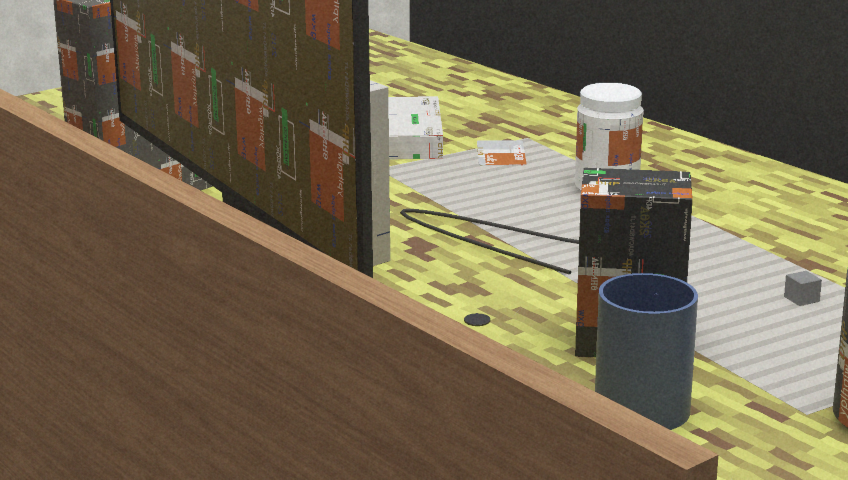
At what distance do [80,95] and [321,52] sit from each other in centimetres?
50.7

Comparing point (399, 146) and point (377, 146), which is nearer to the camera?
point (377, 146)

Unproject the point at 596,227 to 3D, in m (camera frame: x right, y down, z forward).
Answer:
(0.141, -0.010, 1.313)

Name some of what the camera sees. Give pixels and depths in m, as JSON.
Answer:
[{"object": "monitor", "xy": [259, 107], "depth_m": 1.312}, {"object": "mug", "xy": [647, 345], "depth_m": 1.210}]

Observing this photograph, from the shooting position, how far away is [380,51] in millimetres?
2257

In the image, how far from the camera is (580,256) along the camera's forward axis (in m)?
1.325

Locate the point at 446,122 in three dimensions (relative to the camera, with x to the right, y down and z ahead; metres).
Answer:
(0.027, -0.143, 1.957)

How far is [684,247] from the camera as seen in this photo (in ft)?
4.299

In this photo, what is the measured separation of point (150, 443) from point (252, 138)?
34.0 cm

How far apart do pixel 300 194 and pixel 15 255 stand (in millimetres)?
228

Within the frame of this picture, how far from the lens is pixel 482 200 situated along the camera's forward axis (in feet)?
5.602

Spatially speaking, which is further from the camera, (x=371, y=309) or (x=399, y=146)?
(x=399, y=146)

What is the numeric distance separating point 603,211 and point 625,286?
0.240 feet

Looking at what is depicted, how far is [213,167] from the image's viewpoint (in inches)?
56.03

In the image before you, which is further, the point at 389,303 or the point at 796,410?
the point at 796,410

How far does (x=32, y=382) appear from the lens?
1.224m

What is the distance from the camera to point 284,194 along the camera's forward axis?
1.305m

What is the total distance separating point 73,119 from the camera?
1.646 metres
